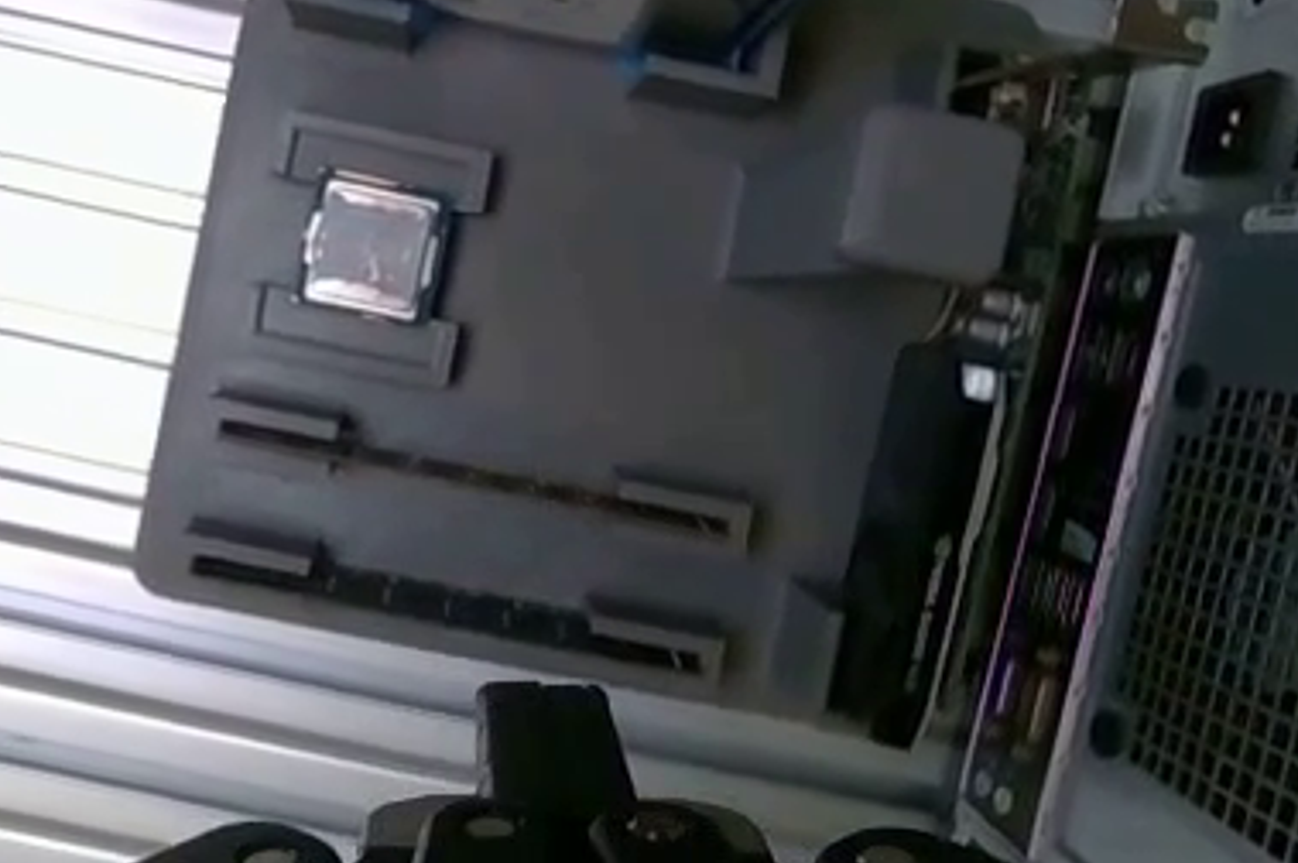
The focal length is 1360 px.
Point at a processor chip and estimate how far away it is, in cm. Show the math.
Pixel: (371, 241)
Endpoints: (305, 235), (435, 261)
Size in pixels = √((435 - 305)² + (261 - 235)²) = 133 px
True size ≈ 3.5 cm
Distance from the camera = focal length × true size / size in pixels = 1360 × 3.5 / 133 = 35.8 cm
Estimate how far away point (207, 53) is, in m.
0.37
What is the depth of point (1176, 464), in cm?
30.7
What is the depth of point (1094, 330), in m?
0.35
